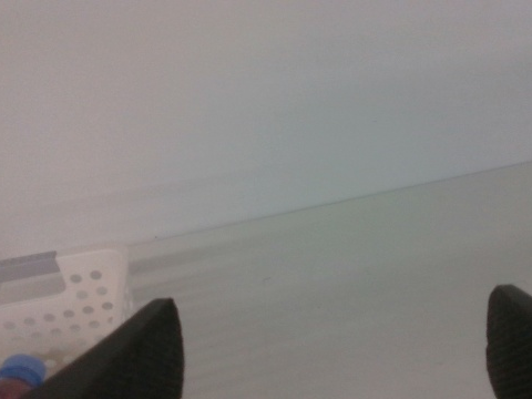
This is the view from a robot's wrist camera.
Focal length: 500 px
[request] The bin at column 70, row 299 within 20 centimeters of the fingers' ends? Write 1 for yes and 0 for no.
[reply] 0
